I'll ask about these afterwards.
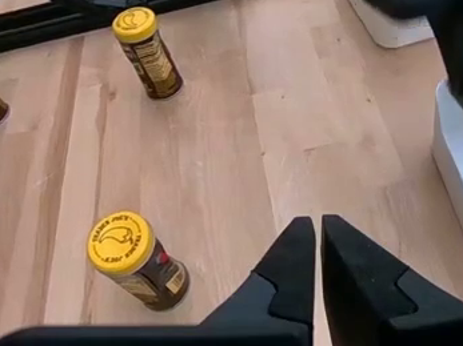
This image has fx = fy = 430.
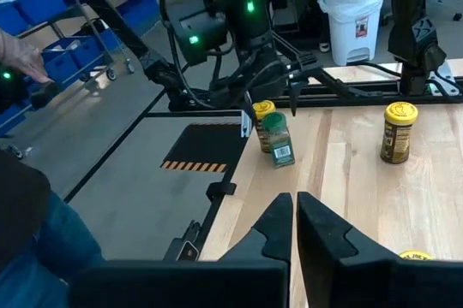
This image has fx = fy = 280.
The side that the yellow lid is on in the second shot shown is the right.
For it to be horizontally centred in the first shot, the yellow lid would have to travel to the right.
